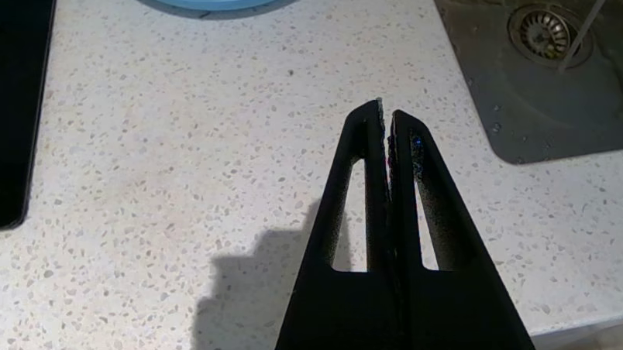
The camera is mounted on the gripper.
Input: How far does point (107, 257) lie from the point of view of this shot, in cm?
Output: 28.2 centimeters
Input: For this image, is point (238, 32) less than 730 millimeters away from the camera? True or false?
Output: true
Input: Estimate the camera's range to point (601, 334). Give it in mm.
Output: 287 millimeters
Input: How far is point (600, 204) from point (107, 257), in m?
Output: 0.293 meters
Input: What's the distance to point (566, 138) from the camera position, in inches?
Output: 22.1 inches
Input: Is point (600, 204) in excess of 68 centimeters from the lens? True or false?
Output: false
